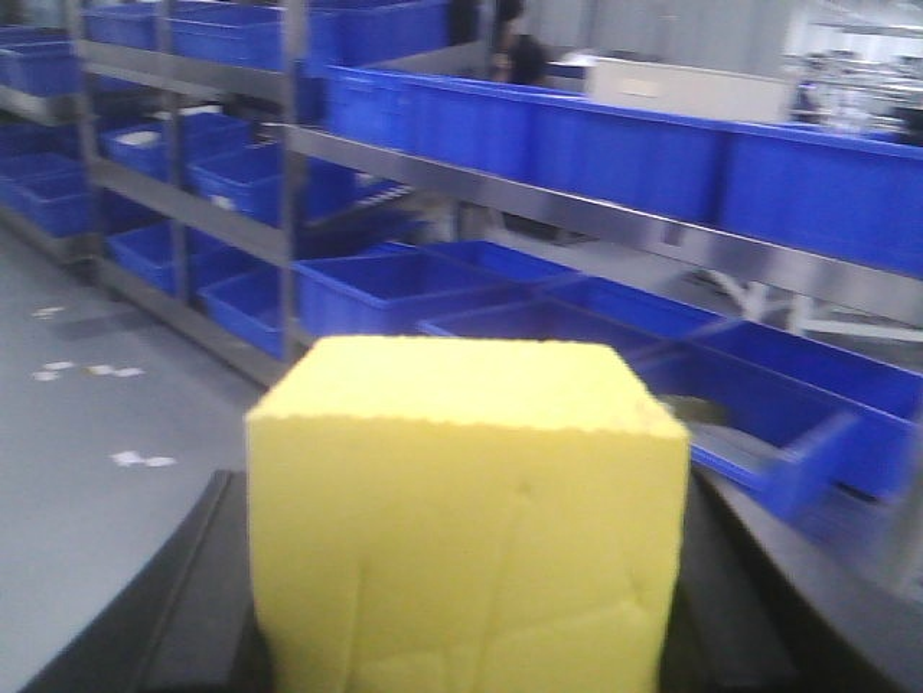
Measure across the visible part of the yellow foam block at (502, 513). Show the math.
True span ≈ 5.0 cm
Endpoints: (248, 513), (682, 513)
Span in the image = 682 - 248 = 434 px
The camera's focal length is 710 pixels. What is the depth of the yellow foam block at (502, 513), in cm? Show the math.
Distance = focal length × true span / span in the image = 710 × 5.0 / 434 = 8.2 cm
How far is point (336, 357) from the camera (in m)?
0.099
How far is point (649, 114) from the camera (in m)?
1.201
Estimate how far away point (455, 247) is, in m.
2.140
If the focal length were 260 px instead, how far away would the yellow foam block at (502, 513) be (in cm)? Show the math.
Distance = focal length × true span / span in the image = 260 × 5.0 / 434 = 3.0 cm
